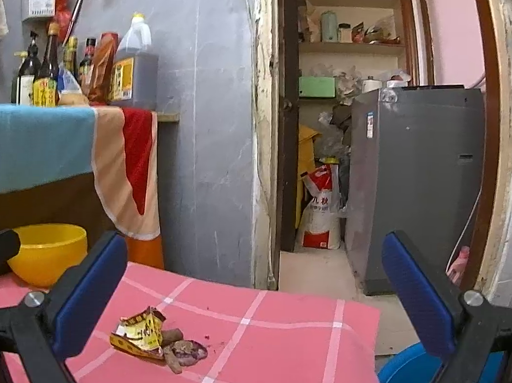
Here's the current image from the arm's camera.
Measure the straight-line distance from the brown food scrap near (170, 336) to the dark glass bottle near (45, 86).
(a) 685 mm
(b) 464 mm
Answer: a
